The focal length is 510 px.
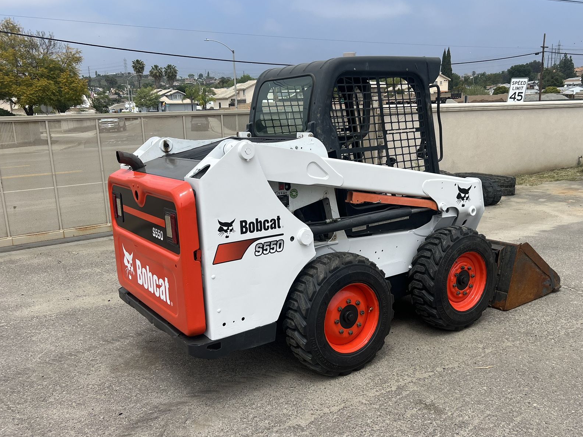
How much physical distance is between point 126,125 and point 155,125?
47cm

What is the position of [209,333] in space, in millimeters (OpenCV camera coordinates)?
(-514, 726, 3249)

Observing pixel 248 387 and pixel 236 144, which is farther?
pixel 248 387

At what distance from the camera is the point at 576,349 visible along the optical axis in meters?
4.07

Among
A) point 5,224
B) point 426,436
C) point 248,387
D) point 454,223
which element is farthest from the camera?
point 5,224

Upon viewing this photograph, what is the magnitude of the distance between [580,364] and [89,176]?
741 centimetres

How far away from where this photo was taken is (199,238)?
10.3 feet

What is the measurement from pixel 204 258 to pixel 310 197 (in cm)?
100

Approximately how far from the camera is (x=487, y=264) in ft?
14.9

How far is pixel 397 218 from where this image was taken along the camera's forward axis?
424cm

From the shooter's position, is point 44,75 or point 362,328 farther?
point 44,75

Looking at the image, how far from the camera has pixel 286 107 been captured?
4359 mm

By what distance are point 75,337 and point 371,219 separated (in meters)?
2.94

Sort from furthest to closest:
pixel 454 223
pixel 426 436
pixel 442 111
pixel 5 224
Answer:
pixel 442 111 > pixel 5 224 > pixel 454 223 > pixel 426 436

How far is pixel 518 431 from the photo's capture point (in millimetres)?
3038

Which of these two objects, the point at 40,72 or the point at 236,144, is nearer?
the point at 236,144

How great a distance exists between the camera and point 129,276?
4.16 meters

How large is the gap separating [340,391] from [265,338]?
67cm

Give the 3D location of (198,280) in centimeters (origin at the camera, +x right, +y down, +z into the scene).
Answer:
(-57, 38, 317)

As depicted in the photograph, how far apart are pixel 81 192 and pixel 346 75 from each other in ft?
19.4

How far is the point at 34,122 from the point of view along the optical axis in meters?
7.90

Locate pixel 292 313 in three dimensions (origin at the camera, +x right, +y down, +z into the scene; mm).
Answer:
(11, 646, 3498)

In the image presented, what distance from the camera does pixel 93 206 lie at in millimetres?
8588
